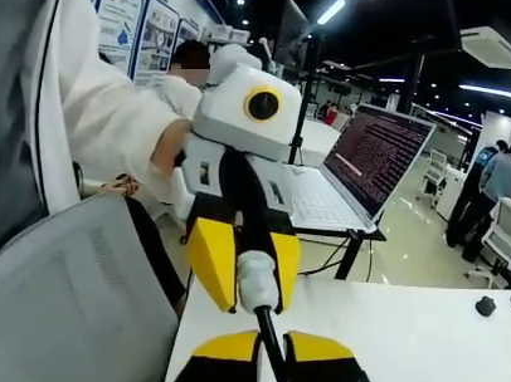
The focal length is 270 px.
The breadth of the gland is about 0.8 inches.
